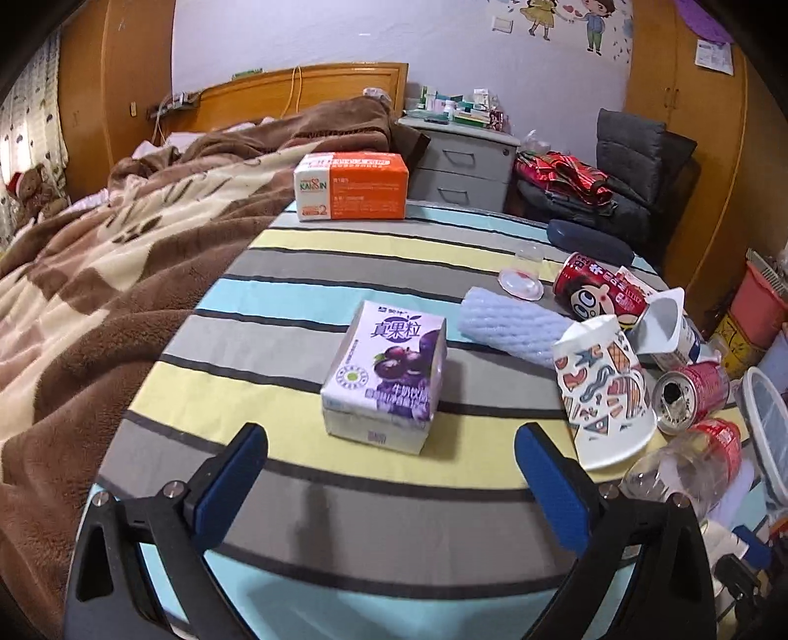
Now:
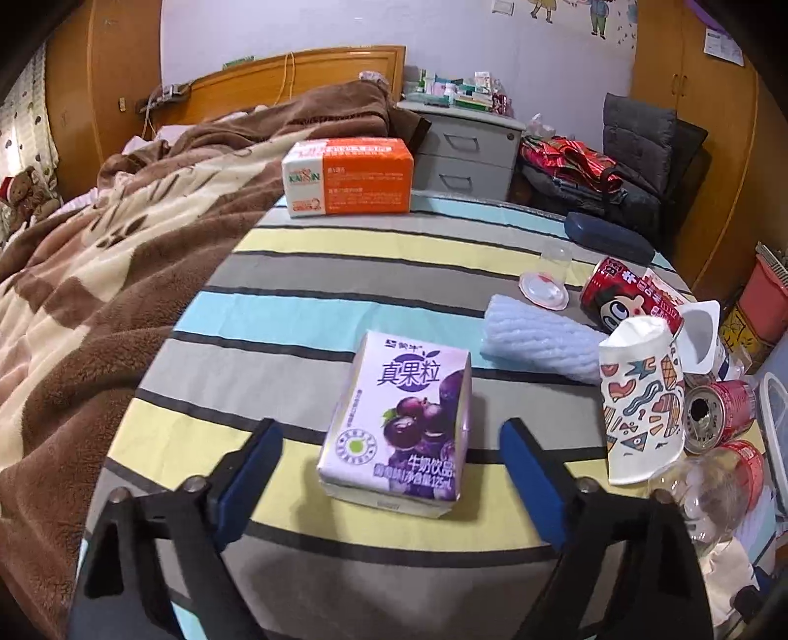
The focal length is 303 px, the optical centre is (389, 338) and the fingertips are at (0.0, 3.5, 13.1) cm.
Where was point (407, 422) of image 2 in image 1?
[392, 363]
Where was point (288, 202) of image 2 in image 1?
[298, 207]
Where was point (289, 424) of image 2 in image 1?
[298, 378]
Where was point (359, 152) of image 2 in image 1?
[361, 165]
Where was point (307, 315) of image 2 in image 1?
[314, 298]
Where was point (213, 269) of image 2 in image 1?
[229, 262]
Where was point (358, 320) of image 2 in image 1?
[357, 303]
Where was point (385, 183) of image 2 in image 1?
[384, 193]
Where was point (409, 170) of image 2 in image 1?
[405, 182]
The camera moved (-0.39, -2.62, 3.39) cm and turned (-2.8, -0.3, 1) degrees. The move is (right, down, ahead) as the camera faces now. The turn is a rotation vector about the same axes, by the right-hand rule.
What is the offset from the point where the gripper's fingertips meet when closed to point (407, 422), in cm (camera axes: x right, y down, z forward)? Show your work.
Same point in image 1: (392, 363)
Lens distortion: small
With the camera's turn undone = (392, 363) rotated by (2.8, 0.3, -1) degrees = (394, 348)
Shift in y = 348 − 422 = -74 px
Pixels from centre = 348 − 338 = 10 px
Depth = (focal length × move down − pixels from centre × move ahead) / shift = (303 × (-2.62) − 10 × 3.39) / (-74) = (-793.86 − 33.9) / (-74) = -827.76 / (-74) = 11.2 cm
Right of the camera = (x − centre x) × depth / focal length = (407 − 389) × 11.2 / 303 = 0.7 cm
Down from the camera = (y − centre y) × depth / focal length = (422 − 338) × 11.2 / 303 = 3.1 cm
Offset = (right, down, depth) − fingertips = (0.7, 3.1, 11.2) − (0.0, 3.5, 13.1) = (0.7, -0.4, -1.9) cm
Is that point where the fingertips would close? yes
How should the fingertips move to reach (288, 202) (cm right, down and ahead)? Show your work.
Same point in image 1: (298, 207)
Lens distortion: noticeable, but triangulation still works here
With the camera's turn undone = (298, 207) rotated by (2.8, 0.3, -1) degrees = (295, 191)
Shift in y = 191 − 202 = -11 px
Pixels from centre = 191 − 338 = -147 px
Depth = (focal length × move down − pixels from centre × move ahead) / shift = (303 × (-2.62) − (-147) × 3.39) / (-11) = (-793.86 − (-498.33)) / (-11) = -295.53 / (-11) = 26.9 cm
Right of the camera ≈ -10.0 cm
Down from the camera ≈ -13.6 cm
Offset = (right, down, depth) − fingertips = (-10.0, -13.6, 26.9) − (0.0, 3.5, 13.1) = (-10.0, -17.1, 13.8) cm
Is that point where the fingertips would close? no
